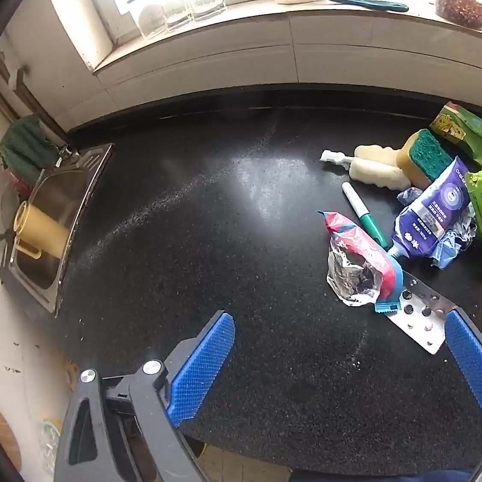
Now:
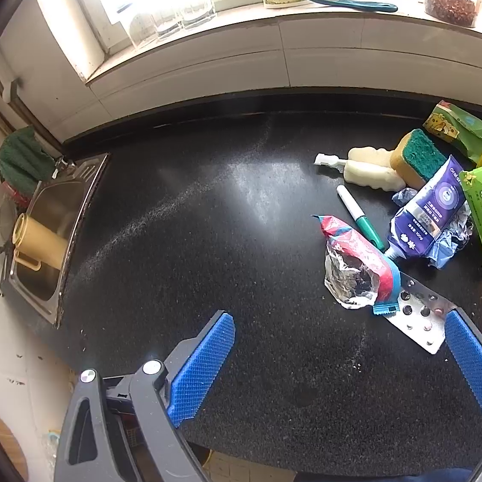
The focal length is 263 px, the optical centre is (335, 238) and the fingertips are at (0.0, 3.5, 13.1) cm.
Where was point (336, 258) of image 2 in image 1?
[339, 255]
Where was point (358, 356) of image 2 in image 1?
[358, 354]
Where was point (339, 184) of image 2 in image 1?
[345, 181]
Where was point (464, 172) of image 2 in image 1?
[470, 174]
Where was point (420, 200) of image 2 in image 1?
[425, 200]
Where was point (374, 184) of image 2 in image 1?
[379, 182]
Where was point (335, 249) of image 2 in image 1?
[339, 245]
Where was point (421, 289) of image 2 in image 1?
[424, 289]
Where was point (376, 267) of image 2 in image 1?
[379, 264]
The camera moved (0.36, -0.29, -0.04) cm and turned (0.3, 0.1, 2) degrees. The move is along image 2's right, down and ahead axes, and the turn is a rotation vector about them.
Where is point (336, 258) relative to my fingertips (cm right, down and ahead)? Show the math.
In image 1: (339, 255)
Lens distortion: small
Corrected for the turn = (339, 255) rotated by (-0.3, -0.1, -2) degrees = (339, 256)
Disparity in x = 339 - 336 = 3 px, too small to triangulate
Depth by eye ≈ 27.4 cm
Right of the camera = (x - centre x) × depth / focal length = (336 - 335) × 27.4 / 263 = 0.1 cm
Down from the camera = (y - centre y) × depth / focal length = (258 - 238) × 27.4 / 263 = 2.1 cm
Offset = (right, down, depth) - fingertips = (0.1, 2.1, 27.4) - (0.0, 3.5, 13.1) = (0.1, -1.4, 14.3) cm
Between the fingers? no
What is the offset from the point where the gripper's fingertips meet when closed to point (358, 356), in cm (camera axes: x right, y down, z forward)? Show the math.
In image 1: (358, 354)
Lens distortion: small
Corrected for the turn = (358, 354) rotated by (-0.3, -0.1, -2) degrees = (362, 355)
Disparity in x = 362 - 358 = 4 px, too small to triangulate
Depth by eye ≈ 26.1 cm
Right of the camera ≈ 2.4 cm
Down from the camera ≈ 12.6 cm
Offset = (right, down, depth) - fingertips = (2.4, 12.6, 26.1) - (0.0, 3.5, 13.1) = (2.4, 9.1, 13.0) cm
Between the fingers? no
